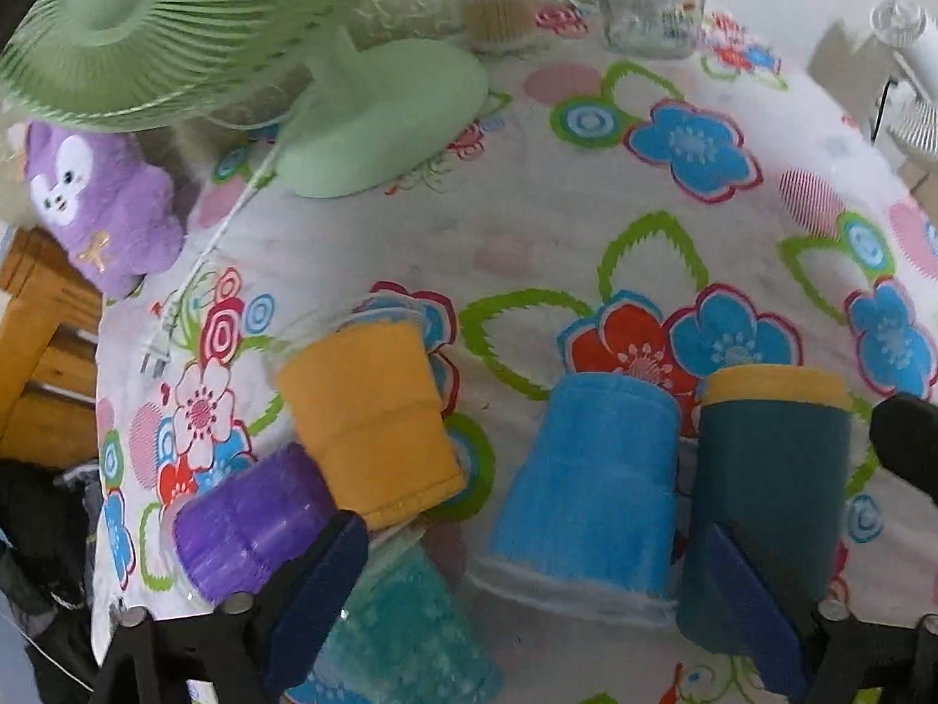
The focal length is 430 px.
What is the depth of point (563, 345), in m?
0.201
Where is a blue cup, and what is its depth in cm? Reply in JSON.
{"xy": [583, 532], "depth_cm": 12.0}
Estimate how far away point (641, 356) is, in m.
0.196
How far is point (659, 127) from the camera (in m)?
0.227
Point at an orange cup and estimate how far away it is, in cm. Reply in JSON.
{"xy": [361, 395], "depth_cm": 14.5}
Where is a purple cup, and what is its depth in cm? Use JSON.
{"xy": [234, 535], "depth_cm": 13.7}
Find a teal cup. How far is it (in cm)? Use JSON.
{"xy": [775, 426], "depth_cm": 13.1}
